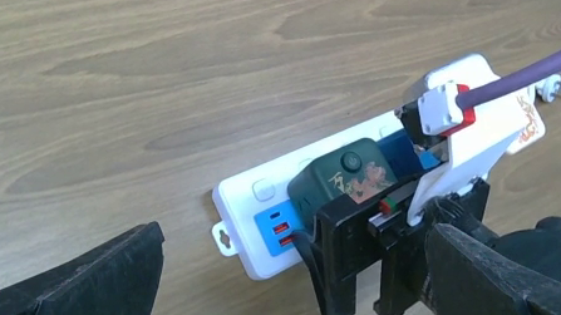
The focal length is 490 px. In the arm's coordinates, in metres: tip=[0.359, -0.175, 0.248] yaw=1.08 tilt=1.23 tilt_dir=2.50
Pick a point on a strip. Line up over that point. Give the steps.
Strip: at (254, 191)
Where the gripper would land: (182, 292)
Offset right in the picture: about 0.041 m
Offset up in the picture: about 0.072 m
Picture right, in the arm's axes = (cos(yaw), sin(yaw)) = (cos(1.08), sin(1.08)) = (0.471, 0.882)
Picture up, in the arm's axes = (-sin(yaw), cos(yaw)) = (-0.882, 0.471)
Move = offset right * picture right + offset up * picture up = 0.041 * (0.471, 0.882) + 0.072 * (-0.882, 0.471) = (-0.044, 0.070) m
Goal = tip + move = (0.359, -0.175) + (-0.044, 0.070) = (0.315, -0.105) m
Length of the move = sqrt((-0.044)^2 + 0.070^2) = 0.083 m
Lined up before the move (within 0.02 m)? 0.083 >= 0.02, so no
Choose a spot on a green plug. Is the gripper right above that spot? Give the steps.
Green plug: at (348, 173)
Where the gripper would land: (182, 292)
Offset right in the picture: about 0.089 m
Offset up in the picture: about 0.073 m
Picture right, in the arm's axes = (cos(yaw), sin(yaw)) = (cos(1.08), sin(1.08)) = (0.471, 0.882)
Picture up, in the arm's axes = (-sin(yaw), cos(yaw)) = (-0.882, 0.471)
Move = offset right * picture right + offset up * picture up = 0.089 * (0.471, 0.882) + 0.073 * (-0.882, 0.471) = (-0.022, 0.113) m
Goal = tip + move = (0.359, -0.175) + (-0.022, 0.113) = (0.337, -0.062) m
Length of the move = sqrt((-0.022)^2 + 0.113^2) = 0.115 m
Lined up (within 0.02 m)? 0.115 >= 0.02, so no
